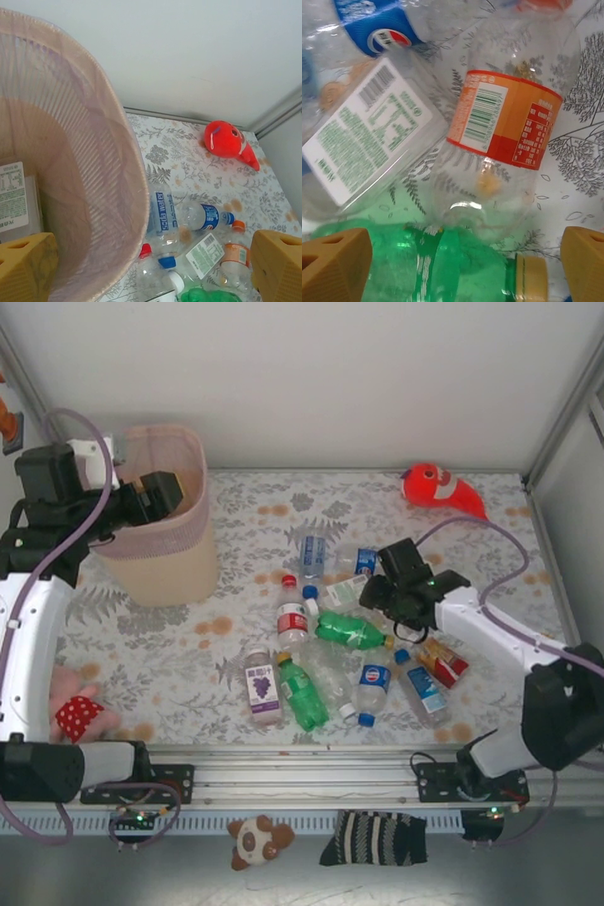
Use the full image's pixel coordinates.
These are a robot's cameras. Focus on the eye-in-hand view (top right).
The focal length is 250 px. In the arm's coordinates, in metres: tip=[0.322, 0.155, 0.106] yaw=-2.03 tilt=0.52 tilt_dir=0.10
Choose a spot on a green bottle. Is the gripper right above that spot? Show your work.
Green bottle: pixel (439, 270)
Where the gripper would land: (503, 194)
Offset right in the image: about -0.027 m
Offset up in the image: about -0.034 m
Image right, in the arm's axes = (cos(yaw), sin(yaw)) = (cos(-2.03), sin(-2.03)) = (-0.443, -0.896)
Image up, in the arm's axes = (-sin(yaw), cos(yaw)) = (0.896, -0.443)
Move = offset right * image right + offset up * image up = -0.027 * (-0.443, -0.896) + (-0.034) * (0.896, -0.443) = (-0.019, 0.039) m
Target = tip + move = (0.322, 0.155) + (-0.019, 0.039) = (0.303, 0.194) m
Distance to move = sqrt((-0.019)^2 + 0.039^2) = 0.043 m
Lined up (within 0.02 m)? 0.043 >= 0.02, so no
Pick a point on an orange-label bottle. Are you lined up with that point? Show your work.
Orange-label bottle: pixel (505, 119)
Where the gripper would land: (503, 194)
Offset right in the image: about 0.011 m
Offset up in the image: about 0.048 m
Image right, in the arm's axes = (cos(yaw), sin(yaw)) = (cos(-2.03), sin(-2.03)) = (-0.443, -0.896)
Image up, in the arm's axes = (-sin(yaw), cos(yaw)) = (0.896, -0.443)
Move = offset right * image right + offset up * image up = 0.011 * (-0.443, -0.896) + 0.048 * (0.896, -0.443) = (0.038, -0.031) m
Target = tip + move = (0.322, 0.155) + (0.038, -0.031) = (0.360, 0.124) m
Distance to move = sqrt(0.038^2 + (-0.031)^2) = 0.049 m
Lined up (within 0.02 m)? 0.049 >= 0.02, so no
